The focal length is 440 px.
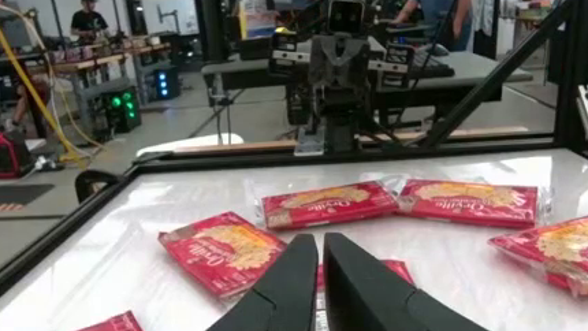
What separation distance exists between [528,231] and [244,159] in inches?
19.01

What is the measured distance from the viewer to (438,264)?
0.442 meters

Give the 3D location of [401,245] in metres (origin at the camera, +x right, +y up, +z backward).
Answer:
(0.117, -0.088, -0.484)

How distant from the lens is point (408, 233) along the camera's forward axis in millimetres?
507

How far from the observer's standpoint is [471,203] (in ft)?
1.746

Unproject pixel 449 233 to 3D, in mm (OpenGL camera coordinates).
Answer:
(173, -76, -498)

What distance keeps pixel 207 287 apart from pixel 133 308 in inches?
2.95

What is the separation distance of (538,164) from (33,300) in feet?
2.251

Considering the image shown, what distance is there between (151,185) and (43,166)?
3.734 metres

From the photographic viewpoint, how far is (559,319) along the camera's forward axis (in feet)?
1.160

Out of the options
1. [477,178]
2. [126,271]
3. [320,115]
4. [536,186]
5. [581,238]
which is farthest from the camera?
[320,115]

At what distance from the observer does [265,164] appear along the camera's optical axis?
2.580 ft

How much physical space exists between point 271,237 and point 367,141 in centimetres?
38.4

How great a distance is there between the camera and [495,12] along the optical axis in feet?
17.384

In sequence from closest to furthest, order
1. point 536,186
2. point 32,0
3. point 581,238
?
point 581,238
point 536,186
point 32,0

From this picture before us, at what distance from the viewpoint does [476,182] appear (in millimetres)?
627

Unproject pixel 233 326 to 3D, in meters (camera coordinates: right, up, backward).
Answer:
(-0.009, -0.023, -0.063)

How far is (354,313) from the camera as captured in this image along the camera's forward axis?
75 mm

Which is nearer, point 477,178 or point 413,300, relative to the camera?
point 413,300

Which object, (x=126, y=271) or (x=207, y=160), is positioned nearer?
(x=126, y=271)

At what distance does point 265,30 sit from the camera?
1272 millimetres

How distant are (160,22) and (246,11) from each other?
4.470 m

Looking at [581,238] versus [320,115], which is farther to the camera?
[320,115]
